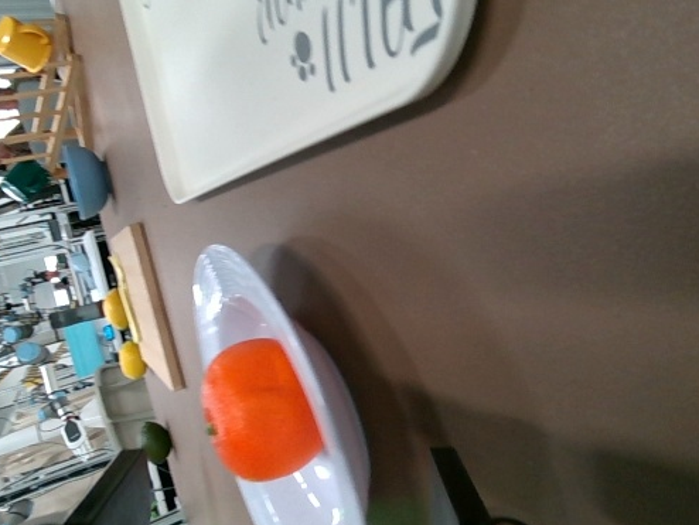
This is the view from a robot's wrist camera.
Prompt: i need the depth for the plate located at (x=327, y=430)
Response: Approx. 20.6 cm

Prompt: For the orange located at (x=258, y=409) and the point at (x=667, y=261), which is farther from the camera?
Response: The orange located at (x=258, y=409)

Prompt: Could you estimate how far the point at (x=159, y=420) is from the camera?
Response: Approx. 123.2 cm

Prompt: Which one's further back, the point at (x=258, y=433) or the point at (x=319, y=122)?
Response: The point at (x=258, y=433)

